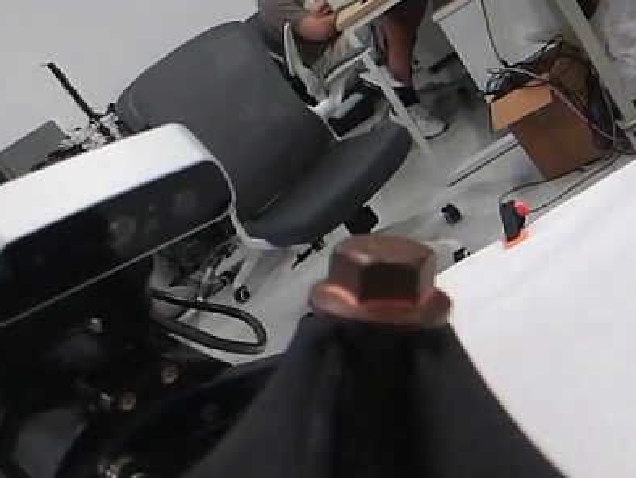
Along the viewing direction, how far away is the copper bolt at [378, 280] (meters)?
About 0.099 meters.
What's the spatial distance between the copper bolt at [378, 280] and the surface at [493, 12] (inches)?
That's roughly 93.9 inches.
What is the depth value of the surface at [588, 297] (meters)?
0.446 meters, roughly.
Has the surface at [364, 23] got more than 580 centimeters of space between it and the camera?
no
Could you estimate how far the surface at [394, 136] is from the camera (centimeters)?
The camera is 214.9 centimeters from the surface at [394, 136].
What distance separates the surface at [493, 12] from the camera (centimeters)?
Roughly 232.1 centimeters.
